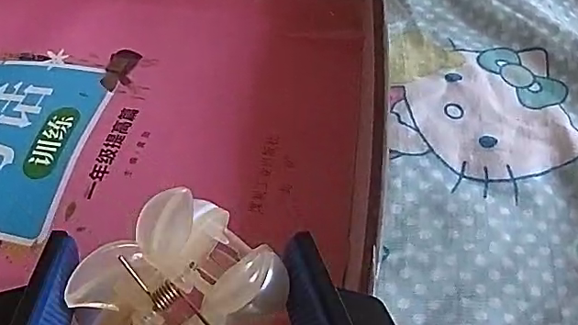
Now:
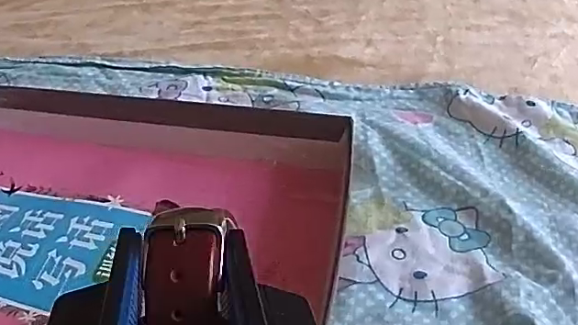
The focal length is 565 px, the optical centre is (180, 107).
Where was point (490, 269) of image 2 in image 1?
[577, 133]
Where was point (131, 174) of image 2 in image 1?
[79, 22]
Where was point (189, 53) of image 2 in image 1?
out of view
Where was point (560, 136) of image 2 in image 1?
out of view
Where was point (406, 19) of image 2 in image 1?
out of view
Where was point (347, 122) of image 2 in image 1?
out of view
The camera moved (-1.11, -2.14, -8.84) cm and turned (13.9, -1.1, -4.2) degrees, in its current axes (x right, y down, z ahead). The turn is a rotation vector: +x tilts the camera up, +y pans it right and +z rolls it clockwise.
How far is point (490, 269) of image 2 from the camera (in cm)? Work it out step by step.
In image 1: (577, 133)
Lens distortion: too large to triangulate
Estimated depth ≈ 24.4 cm
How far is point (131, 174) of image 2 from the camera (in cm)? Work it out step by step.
In image 1: (79, 22)
Lens distortion: small
Corrected for the turn = (79, 22) rotated by (-13.9, 1.1, 4.2) degrees = (92, 153)
Disparity in x = 92 - 131 = -39 px
Pixels from centre = 92 - 180 = -88 px
Depth = (focal length * move right - pixels from centre * move ahead) / disparity = (565 * (-1.11) - (-88) * (-8.84)) / (-39) = (-627.15 - 777.92) / (-39) = -1405.07 / (-39) = 36.0 cm
